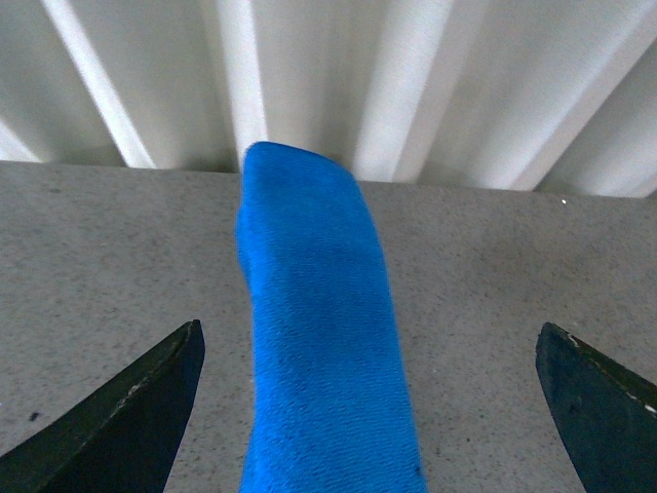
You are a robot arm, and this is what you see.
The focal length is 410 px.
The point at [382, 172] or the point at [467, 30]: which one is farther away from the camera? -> the point at [382, 172]
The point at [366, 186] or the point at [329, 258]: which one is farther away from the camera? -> the point at [366, 186]
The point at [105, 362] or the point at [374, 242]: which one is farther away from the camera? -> the point at [105, 362]
